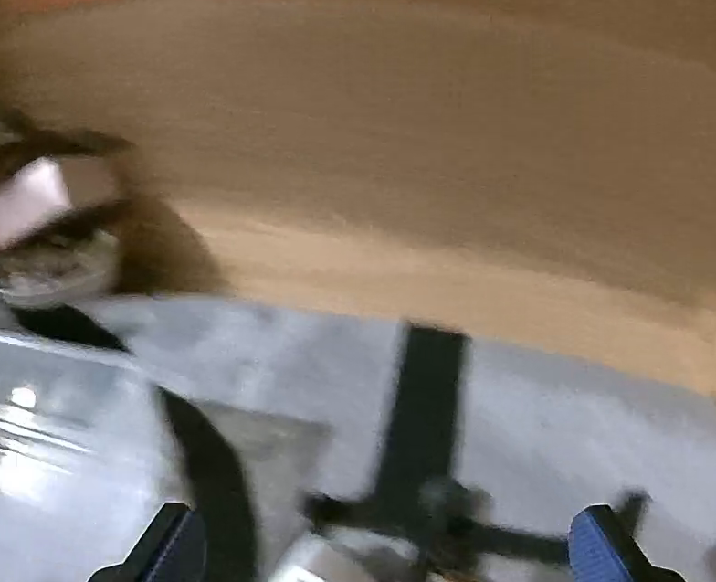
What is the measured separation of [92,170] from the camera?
346 millimetres

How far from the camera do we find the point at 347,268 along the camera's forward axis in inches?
15.32

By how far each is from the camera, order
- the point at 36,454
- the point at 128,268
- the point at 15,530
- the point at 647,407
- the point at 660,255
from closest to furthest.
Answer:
the point at 15,530 → the point at 36,454 → the point at 647,407 → the point at 660,255 → the point at 128,268

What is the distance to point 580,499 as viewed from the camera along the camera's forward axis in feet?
0.863

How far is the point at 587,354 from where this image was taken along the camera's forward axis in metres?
0.387

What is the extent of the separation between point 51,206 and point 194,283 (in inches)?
5.19

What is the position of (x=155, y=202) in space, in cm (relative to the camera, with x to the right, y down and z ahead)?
(-14.5, -6.7, 38.6)

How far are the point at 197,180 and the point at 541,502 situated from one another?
0.294 m

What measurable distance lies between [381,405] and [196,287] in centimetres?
18.5

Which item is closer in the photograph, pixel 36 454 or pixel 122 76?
pixel 36 454

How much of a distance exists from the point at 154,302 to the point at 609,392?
0.951 ft

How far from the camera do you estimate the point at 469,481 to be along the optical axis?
271 millimetres

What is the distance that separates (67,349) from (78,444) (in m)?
0.064

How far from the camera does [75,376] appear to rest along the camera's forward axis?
22.8cm

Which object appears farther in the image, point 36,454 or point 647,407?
point 647,407

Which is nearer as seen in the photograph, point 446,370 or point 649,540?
point 649,540

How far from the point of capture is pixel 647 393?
305mm

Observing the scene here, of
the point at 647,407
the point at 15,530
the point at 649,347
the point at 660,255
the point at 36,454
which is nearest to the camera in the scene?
the point at 15,530

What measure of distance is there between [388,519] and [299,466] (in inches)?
2.09

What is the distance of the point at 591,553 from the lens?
0.095m

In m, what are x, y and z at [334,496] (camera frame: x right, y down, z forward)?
(-0.012, 0.098, 0.259)

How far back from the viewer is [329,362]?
329 millimetres

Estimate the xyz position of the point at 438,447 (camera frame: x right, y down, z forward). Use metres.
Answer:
(0.043, 0.082, 0.287)
